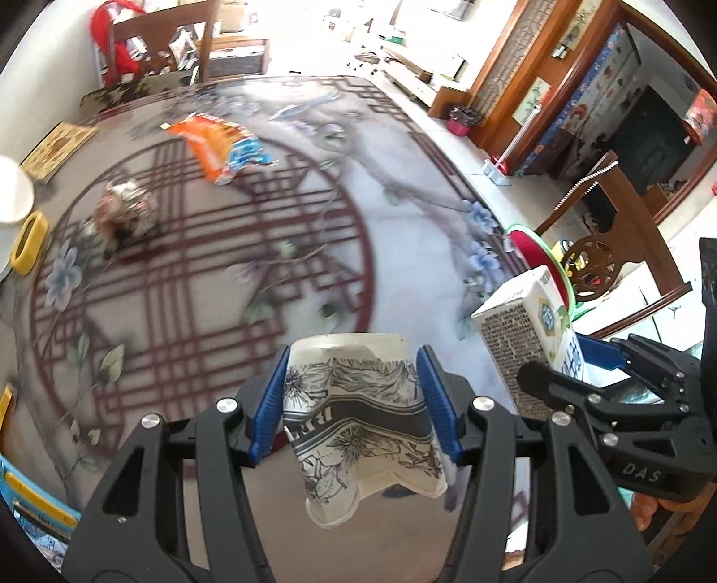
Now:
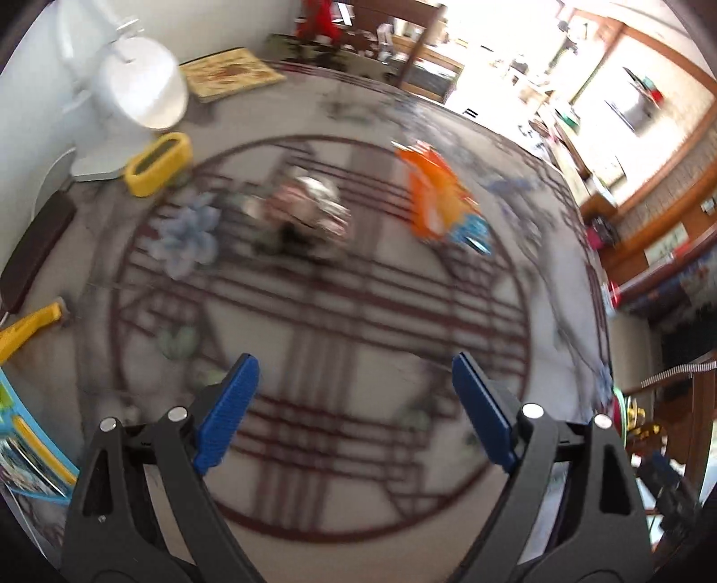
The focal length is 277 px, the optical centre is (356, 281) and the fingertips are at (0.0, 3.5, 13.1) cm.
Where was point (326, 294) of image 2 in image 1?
[157, 257]
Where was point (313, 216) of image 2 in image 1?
[123, 207]
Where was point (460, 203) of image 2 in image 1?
[229, 139]
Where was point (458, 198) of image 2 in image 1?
[227, 136]
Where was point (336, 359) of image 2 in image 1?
[178, 297]
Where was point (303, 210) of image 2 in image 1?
[113, 206]
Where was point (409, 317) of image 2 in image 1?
[226, 240]
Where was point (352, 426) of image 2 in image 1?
[209, 341]
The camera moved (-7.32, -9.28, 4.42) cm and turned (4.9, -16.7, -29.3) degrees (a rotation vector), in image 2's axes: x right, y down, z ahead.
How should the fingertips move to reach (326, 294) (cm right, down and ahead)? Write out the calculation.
Same point in image 1: (157, 257)
Lens distortion: too large to triangulate
Depth ≈ 23.1 cm
Right of the camera = (x − centre x) × depth ÷ focal length = (326 − 356) × 23.1 ÷ 277 = -2.5 cm
Down from the camera = (y − centre y) × depth ÷ focal length = (294 − 281) × 23.1 ÷ 277 = 1.1 cm
Offset = (right, down, depth) − fingertips = (-2.5, 1.1, 23.1) − (0.0, 3.5, 13.1) = (-2.5, -2.4, 10.0) cm
Between the fingers? no
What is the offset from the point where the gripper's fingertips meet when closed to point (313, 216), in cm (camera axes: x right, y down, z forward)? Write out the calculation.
Same point in image 1: (123, 207)
Lens distortion: too large to triangulate
Depth ≈ 20.4 cm
Right of the camera = (x − centre x) × depth ÷ focal length = (313 − 356) × 20.4 ÷ 277 = -3.2 cm
Down from the camera = (y − centre y) × depth ÷ focal length = (216 − 281) × 20.4 ÷ 277 = -4.8 cm
Offset = (right, down, depth) − fingertips = (-3.2, -4.8, 20.4) − (0.0, 3.5, 13.1) = (-3.2, -8.3, 7.3) cm
Between the fingers? no
